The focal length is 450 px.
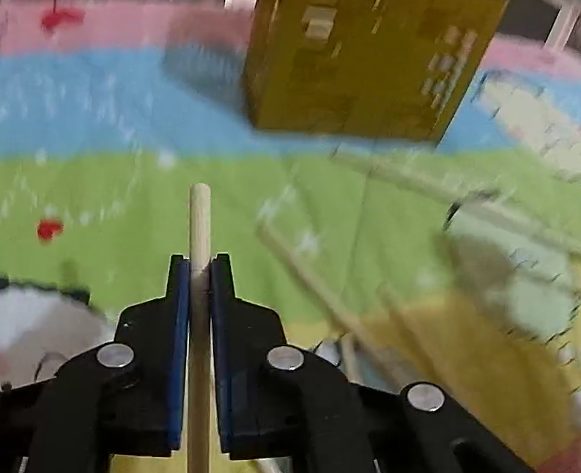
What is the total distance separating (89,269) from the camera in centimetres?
20.6

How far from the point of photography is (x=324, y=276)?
239 millimetres

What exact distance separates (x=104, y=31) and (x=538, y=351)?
39.3cm

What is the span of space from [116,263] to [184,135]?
101 mm

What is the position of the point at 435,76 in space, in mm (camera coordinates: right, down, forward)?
(103, -103, 286)

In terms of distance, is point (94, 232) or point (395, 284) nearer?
point (94, 232)

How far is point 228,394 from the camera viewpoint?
0.071 m

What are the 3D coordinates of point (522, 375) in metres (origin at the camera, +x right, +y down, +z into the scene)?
(0.136, 0.084, 0.229)

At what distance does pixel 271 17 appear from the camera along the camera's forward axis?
24.3cm

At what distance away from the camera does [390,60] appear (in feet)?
0.880

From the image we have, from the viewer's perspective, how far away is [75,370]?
0.066 m

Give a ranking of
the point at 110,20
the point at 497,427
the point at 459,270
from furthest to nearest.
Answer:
1. the point at 110,20
2. the point at 459,270
3. the point at 497,427

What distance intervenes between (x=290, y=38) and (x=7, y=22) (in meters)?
0.259

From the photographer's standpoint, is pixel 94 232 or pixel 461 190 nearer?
pixel 94 232

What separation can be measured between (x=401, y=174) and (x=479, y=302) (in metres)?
0.102

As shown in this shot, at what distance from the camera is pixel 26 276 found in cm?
19.3

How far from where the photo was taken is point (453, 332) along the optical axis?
0.774 feet

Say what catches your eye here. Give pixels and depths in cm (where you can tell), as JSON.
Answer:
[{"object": "wooden chopstick", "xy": [200, 218]}, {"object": "olive holder", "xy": [365, 20], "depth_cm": 24.2}]
